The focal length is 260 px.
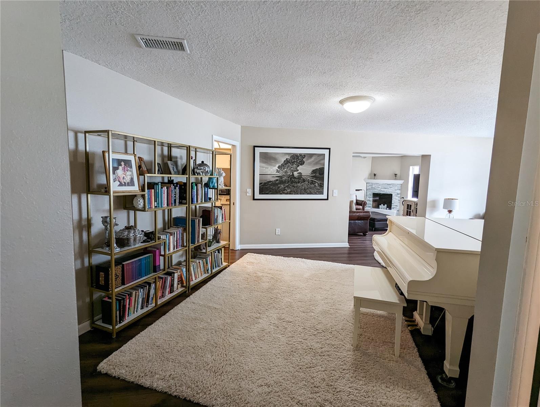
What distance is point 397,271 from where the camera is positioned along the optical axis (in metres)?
2.17

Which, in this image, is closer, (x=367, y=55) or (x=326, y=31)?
(x=326, y=31)

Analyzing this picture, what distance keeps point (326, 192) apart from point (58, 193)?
4.74 m

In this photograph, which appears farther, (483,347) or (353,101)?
(353,101)

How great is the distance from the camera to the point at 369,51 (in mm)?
1884

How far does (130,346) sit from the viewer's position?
6.93 feet

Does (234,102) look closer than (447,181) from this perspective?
Yes

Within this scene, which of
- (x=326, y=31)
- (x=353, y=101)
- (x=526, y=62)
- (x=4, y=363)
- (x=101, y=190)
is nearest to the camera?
(x=4, y=363)

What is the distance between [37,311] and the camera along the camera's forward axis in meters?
0.79

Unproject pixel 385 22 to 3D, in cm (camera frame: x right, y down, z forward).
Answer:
(68, -107, 155)

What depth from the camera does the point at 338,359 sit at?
80.0 inches

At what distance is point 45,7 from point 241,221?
14.4 ft

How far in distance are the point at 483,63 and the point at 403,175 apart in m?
8.19

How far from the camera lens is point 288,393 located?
67.2 inches

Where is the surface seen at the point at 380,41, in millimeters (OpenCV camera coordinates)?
(741, -1083, 1747)

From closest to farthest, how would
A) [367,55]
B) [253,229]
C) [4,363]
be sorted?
[4,363] < [367,55] < [253,229]

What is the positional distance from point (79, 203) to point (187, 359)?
1549 mm

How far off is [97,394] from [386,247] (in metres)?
2.68

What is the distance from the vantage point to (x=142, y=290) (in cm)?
259

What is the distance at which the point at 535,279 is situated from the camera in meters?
0.82

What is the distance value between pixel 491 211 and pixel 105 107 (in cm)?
287

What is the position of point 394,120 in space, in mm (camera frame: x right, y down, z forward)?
(1940, -1294, 4086)

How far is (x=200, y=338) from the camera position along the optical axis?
2.24 metres
